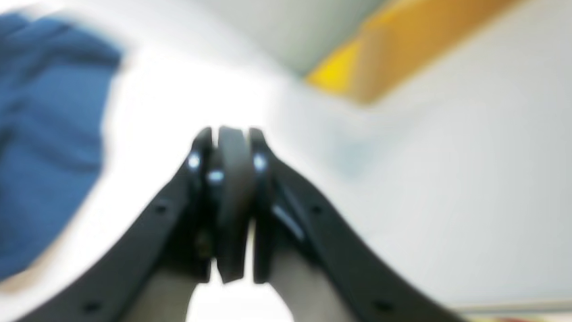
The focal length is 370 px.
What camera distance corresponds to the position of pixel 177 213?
8.1cm

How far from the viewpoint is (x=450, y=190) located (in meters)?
0.449

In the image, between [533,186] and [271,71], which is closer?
[533,186]

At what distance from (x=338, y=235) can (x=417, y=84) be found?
546 mm

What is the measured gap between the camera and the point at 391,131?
58.2 cm

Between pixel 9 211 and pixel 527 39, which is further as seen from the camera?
pixel 527 39

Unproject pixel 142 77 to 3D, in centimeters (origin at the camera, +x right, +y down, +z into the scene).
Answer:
(-18.7, -10.8, 46.7)

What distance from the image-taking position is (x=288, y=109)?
601 millimetres

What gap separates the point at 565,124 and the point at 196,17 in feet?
1.557

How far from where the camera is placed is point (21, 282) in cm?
30.6

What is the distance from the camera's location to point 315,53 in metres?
0.599

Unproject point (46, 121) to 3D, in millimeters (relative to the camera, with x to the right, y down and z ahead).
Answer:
(-260, -44, 376)

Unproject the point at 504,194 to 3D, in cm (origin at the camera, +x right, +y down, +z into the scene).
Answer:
(21.6, 3.5, 39.6)

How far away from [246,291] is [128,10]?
405 mm

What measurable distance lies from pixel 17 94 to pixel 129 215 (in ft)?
0.576

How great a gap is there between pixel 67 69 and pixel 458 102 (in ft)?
1.568

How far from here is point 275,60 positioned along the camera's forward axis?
62.4 centimetres

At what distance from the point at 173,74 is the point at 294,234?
464 mm

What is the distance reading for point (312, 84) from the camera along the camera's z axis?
2.159ft

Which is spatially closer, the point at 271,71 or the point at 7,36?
the point at 7,36

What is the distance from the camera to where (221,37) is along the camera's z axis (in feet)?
1.897
